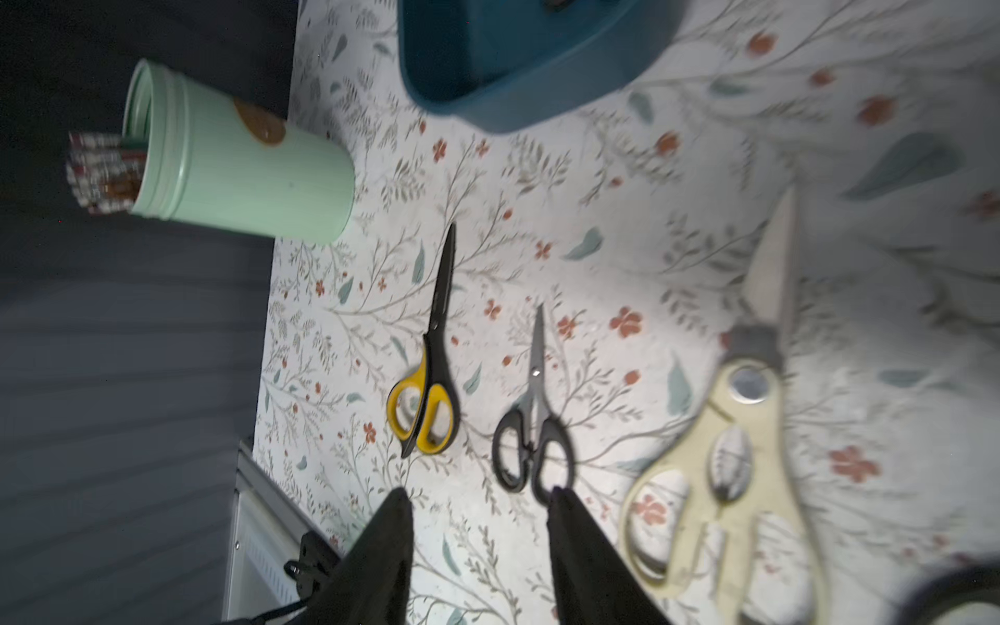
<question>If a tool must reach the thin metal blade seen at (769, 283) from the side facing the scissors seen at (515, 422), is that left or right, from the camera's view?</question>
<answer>Left</answer>
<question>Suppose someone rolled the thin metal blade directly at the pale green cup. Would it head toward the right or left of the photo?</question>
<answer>Left</answer>
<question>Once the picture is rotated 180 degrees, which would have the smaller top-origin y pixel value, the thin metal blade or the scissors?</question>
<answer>The scissors</answer>
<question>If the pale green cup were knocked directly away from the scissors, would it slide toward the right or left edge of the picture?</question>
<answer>Left</answer>
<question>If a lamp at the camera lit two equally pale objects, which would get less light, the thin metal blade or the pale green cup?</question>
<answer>The pale green cup</answer>
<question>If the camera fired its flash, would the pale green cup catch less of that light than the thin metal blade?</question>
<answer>Yes</answer>
